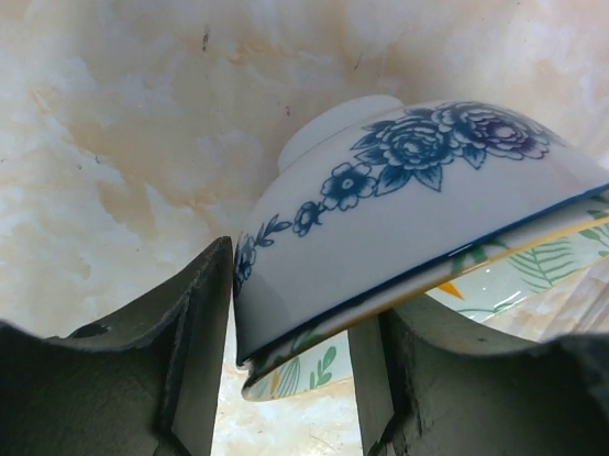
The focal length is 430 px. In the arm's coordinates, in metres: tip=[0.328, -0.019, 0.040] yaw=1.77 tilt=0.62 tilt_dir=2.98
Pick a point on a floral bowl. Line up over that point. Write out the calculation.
Floral bowl: at (387, 189)
Where the gripper would land: (271, 223)
Offset right in the image ≈ 0.008 m
Offset up in the image ≈ 0.037 m
Image right, in the arm's axes = (cos(yaw), sin(yaw)) = (cos(1.77), sin(1.77)) = (-0.198, 0.980)
Image up, in the arm's axes = (-sin(yaw), cos(yaw)) = (-0.980, -0.198)
Move = offset right · image right + offset up · image up = 0.008 · (-0.198, 0.980) + 0.037 · (-0.980, -0.198) = (-0.038, 0.001) m
Goal = tip + move = (0.328, -0.019) + (-0.038, 0.001) = (0.290, -0.018) m
Distance to move = √((-0.038)² + 0.001²) = 0.038 m
Lined up before the move (within 0.02 m)? 0.038 ≥ 0.02, so no
